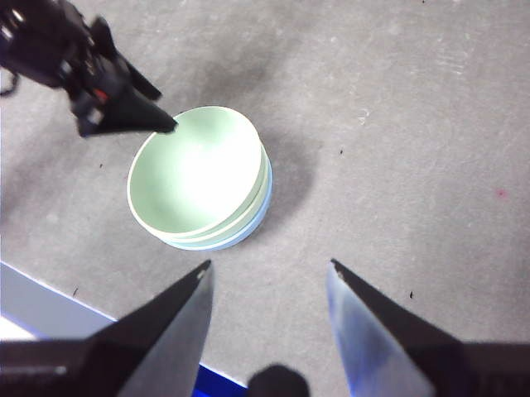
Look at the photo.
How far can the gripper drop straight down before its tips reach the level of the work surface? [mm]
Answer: 235 mm
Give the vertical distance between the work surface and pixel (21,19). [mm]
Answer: 233 mm
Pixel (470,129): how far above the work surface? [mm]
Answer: 0 mm
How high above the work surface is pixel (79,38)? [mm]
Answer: 200 mm
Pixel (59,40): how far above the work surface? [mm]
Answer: 210 mm
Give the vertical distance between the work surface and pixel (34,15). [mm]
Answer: 230 mm
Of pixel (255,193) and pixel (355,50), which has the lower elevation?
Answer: pixel (355,50)
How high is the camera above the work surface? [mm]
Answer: 365 mm
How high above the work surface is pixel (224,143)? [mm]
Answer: 51 mm
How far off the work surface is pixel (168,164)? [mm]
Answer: 58 mm
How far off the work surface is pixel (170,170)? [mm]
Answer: 53 mm
